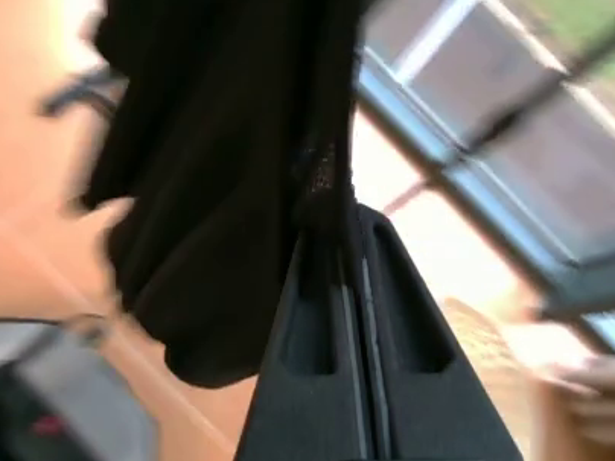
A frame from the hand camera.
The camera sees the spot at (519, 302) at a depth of 4.8 ft.
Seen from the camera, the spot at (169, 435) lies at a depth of 3.6 ft.
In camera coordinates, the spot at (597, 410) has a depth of 4.5 ft.
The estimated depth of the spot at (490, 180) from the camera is 5.0 ft.
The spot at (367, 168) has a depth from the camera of 4.6 ft.
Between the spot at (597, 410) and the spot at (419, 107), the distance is 3.3 ft.
